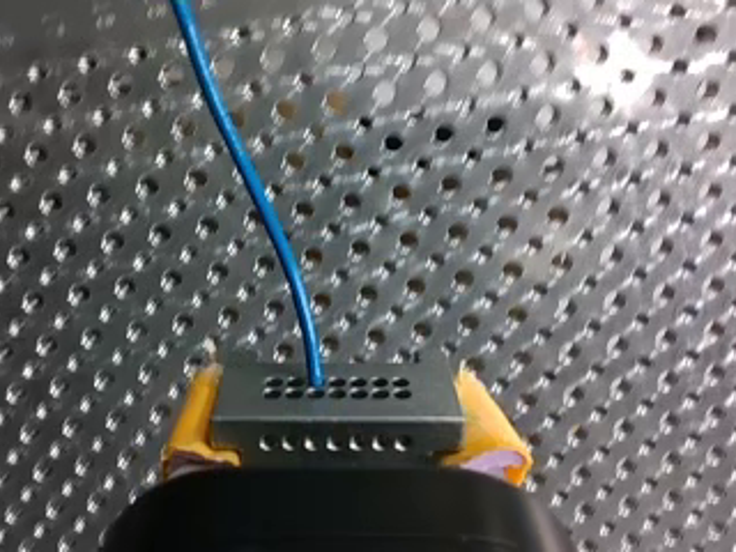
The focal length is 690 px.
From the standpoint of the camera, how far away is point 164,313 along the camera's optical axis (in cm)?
28.9

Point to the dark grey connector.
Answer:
[336, 412]

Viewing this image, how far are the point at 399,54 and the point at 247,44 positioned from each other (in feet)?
0.19

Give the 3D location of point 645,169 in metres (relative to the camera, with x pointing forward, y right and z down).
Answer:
(0.281, 0.108, -0.042)

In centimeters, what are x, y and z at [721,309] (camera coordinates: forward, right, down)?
(29.8, 14.6, 1.4)

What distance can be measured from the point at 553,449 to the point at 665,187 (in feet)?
0.40

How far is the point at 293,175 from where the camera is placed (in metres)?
0.28

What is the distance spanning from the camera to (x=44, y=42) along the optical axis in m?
0.26

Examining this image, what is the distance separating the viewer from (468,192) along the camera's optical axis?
281 mm

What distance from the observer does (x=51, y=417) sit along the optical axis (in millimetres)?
300

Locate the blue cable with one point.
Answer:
(256, 196)

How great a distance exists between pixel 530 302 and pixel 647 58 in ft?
0.34

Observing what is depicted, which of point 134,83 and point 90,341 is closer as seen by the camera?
point 134,83

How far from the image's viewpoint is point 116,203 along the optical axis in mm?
276

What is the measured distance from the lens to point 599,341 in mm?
300

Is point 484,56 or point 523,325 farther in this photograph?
point 523,325

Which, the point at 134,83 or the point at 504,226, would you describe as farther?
the point at 504,226

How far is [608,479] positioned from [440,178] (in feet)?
0.52

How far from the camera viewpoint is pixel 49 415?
302 millimetres
